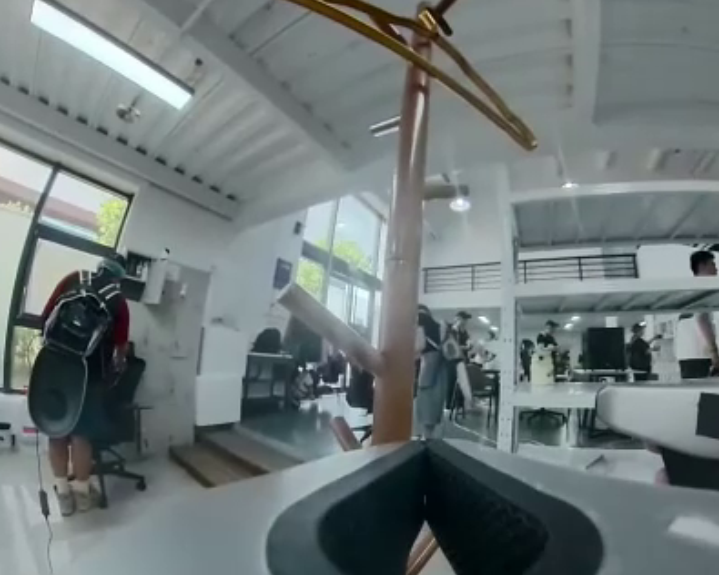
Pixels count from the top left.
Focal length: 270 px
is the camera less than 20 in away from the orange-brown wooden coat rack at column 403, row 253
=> yes
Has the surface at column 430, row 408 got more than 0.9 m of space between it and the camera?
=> yes
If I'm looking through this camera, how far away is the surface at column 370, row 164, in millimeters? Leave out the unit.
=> 2371
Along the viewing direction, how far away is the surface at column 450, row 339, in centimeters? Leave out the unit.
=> 236.6
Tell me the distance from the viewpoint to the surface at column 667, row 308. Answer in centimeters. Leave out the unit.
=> 91.4
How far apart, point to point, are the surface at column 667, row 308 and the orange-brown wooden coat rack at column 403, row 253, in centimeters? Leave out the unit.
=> 175.7
